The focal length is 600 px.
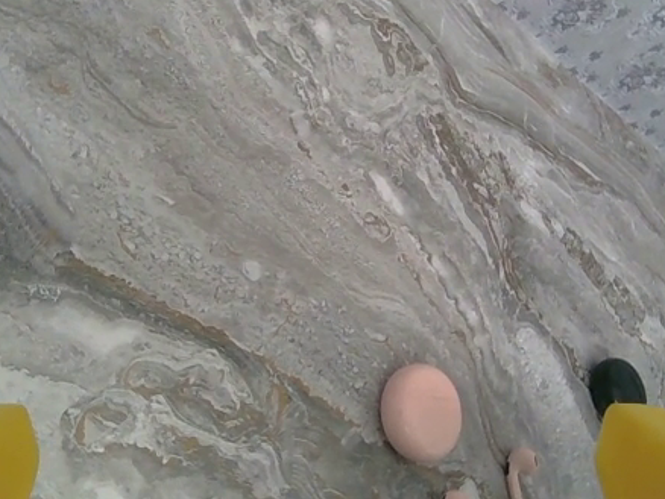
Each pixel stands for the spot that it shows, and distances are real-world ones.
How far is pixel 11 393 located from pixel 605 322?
1.423 ft

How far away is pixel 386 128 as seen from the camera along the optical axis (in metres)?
0.39

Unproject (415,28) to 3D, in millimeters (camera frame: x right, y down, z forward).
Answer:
(62, -166, 439)

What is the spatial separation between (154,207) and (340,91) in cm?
15.4

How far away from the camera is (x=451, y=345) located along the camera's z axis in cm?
36.7

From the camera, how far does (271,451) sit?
273mm

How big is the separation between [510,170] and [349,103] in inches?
6.33

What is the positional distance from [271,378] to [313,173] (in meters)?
0.12

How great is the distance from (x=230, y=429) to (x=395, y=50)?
0.28m

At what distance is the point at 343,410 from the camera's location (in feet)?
1.00

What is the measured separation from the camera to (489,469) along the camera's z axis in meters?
0.36

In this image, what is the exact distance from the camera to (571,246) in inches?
19.30

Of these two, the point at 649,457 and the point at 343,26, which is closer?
the point at 649,457

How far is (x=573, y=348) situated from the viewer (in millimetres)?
449

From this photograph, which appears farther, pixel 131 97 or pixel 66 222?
pixel 131 97

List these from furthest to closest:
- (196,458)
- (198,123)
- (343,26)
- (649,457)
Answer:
(343,26)
(198,123)
(196,458)
(649,457)

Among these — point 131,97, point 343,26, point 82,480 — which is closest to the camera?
point 82,480

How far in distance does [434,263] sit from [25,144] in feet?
0.80

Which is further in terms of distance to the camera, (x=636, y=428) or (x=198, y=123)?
(x=198, y=123)

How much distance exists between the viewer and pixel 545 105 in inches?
20.92

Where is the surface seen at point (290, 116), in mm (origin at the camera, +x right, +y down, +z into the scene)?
(-24, -76, 335)

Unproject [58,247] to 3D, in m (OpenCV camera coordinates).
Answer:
(-0.111, -0.001, 0.236)

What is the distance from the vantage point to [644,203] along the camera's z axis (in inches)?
23.81
